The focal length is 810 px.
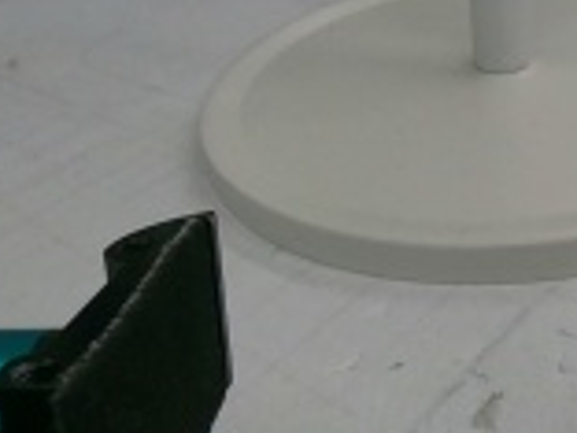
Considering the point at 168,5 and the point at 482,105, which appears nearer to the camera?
the point at 482,105

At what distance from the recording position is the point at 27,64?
39.3 centimetres

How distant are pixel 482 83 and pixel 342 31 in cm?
8.0

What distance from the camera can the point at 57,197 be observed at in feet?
0.914

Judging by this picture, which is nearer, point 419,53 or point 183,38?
point 419,53

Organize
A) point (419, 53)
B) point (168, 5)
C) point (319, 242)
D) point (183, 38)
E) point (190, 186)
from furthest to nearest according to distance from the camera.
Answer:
1. point (168, 5)
2. point (183, 38)
3. point (419, 53)
4. point (190, 186)
5. point (319, 242)

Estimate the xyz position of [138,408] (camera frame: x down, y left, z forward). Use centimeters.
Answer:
(1.9, 1.4, 8.1)

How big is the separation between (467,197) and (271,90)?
103mm

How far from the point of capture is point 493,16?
25.5 cm

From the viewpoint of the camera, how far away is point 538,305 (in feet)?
0.607

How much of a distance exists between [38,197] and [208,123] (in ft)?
0.198

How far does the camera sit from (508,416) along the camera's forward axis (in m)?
0.160

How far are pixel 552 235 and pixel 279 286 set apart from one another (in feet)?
0.236

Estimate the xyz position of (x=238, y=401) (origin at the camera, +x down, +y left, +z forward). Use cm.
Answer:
(4.1, 1.0, 18.2)

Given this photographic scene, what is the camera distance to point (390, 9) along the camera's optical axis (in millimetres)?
335

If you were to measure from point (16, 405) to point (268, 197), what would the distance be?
0.533 ft

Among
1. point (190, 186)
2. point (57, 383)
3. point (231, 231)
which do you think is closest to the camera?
point (57, 383)

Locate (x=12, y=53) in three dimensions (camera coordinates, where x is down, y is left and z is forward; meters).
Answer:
(-0.077, 0.127, 0.410)

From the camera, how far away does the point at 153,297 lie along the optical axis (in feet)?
0.281

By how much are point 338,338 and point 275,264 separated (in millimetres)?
38

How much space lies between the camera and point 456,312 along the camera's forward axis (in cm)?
18.9

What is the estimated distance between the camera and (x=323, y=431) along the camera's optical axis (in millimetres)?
169

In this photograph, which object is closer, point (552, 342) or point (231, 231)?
point (552, 342)
